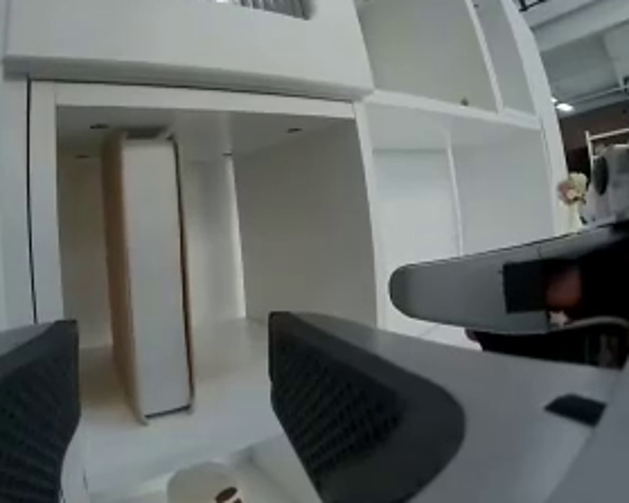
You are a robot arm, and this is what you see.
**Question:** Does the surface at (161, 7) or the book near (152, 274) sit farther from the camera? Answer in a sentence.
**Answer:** Comparing the book near (152, 274) and the surface at (161, 7), the more distant object is the book near (152, 274).

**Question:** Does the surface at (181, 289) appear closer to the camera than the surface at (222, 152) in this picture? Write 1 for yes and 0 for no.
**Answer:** 1

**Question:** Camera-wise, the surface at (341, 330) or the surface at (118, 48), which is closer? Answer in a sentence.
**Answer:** In this photo, of the surface at (341, 330) and the surface at (118, 48), the one closer to the camera is the surface at (341, 330).

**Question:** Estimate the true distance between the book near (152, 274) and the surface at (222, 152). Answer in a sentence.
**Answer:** The distance of the book near (152, 274) from the surface at (222, 152) is about 20.1 centimetres.

